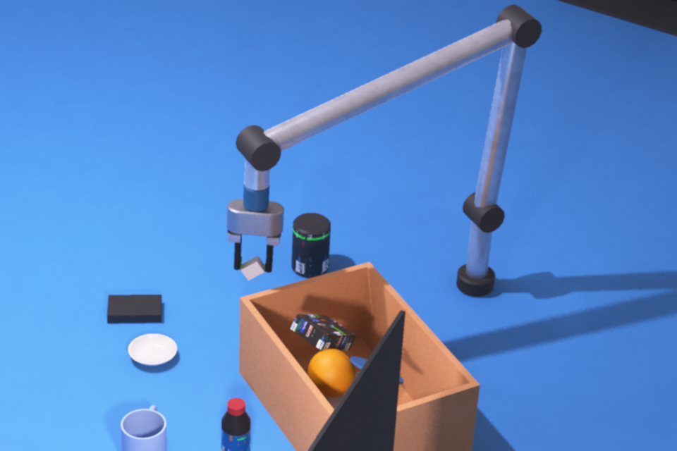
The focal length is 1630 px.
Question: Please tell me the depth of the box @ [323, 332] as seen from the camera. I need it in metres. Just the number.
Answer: 2.76

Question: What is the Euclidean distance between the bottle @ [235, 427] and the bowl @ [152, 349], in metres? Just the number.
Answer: 0.35

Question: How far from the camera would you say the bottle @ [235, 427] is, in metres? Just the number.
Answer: 2.70

